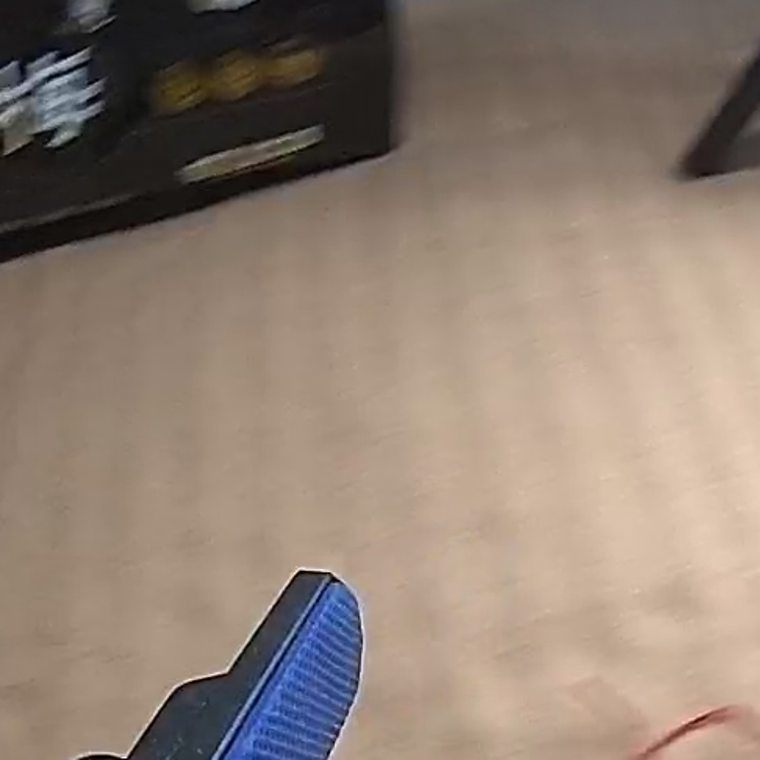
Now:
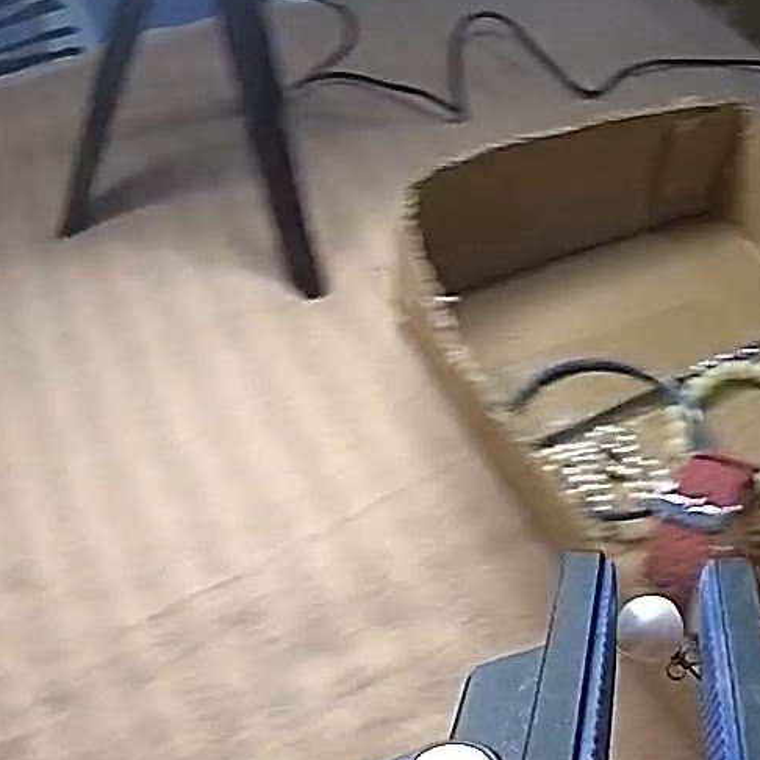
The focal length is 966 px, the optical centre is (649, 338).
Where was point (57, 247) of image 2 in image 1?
[684, 189]
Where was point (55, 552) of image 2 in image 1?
[724, 572]
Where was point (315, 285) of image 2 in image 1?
out of view
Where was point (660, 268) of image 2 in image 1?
out of view
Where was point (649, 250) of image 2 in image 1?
out of view
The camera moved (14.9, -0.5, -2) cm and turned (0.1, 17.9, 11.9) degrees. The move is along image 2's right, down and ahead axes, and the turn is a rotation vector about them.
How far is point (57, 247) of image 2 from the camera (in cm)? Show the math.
Match in image 1: (684, 189)
Lens distortion: too large to triangulate
Depth ≈ 35.5 cm
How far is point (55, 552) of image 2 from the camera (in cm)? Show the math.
Match in image 1: (724, 572)
Lens distortion: too large to triangulate
Depth ≈ 26.7 cm
